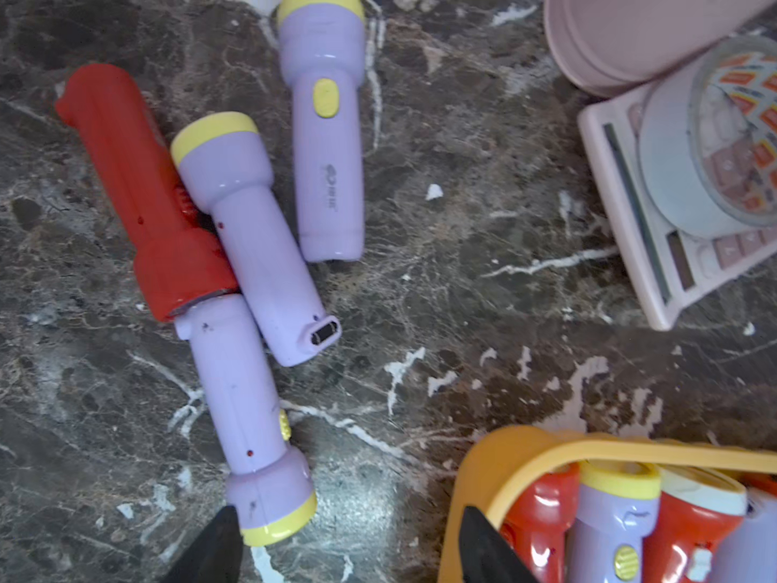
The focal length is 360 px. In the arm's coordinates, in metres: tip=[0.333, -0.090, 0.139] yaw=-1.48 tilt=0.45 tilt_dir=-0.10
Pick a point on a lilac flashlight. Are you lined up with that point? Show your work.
Lilac flashlight: pixel (219, 155)
Spot straight below the gripper: (332, 399)
Error right in the image ≈ -0.055 m
Error up in the image ≈ 0.122 m
Image right, in the arm's axes = (cos(yaw), sin(yaw)) = (cos(-1.48), sin(-1.48)) = (0.091, -0.996)
Image up, in the arm's axes = (-sin(yaw), cos(yaw)) = (0.996, 0.091)
Move = error right × image right + error up × image up = -0.055 × (0.091, -0.996) + 0.122 × (0.996, 0.091) = (0.117, 0.066) m
Target = tip + move = (0.333, -0.090) + (0.117, 0.066) = (0.450, -0.024) m
Distance to move = √(0.117² + 0.066²) = 0.134 m
Lined up (within 0.02 m)? 0.134 ≥ 0.02, so no
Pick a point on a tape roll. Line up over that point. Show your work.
Tape roll: pixel (733, 124)
Spot straight below the gripper: (332, 399)
Error right in the image ≈ 0.236 m
Error up in the image ≈ 0.154 m
Image right, in the arm's axes = (cos(yaw), sin(yaw)) = (cos(-1.48), sin(-1.48)) = (0.091, -0.996)
Image up, in the arm's axes = (-sin(yaw), cos(yaw)) = (0.996, 0.091)
Move = error right × image right + error up × image up = 0.236 × (0.091, -0.996) + 0.154 × (0.996, 0.091) = (0.175, -0.221) m
Target = tip + move = (0.333, -0.090) + (0.175, -0.221) = (0.508, -0.311) m
Distance to move = √(0.175² + (-0.221)²) = 0.282 m
Lined up already (within 0.02 m)? 0.282 ≥ 0.02, so no
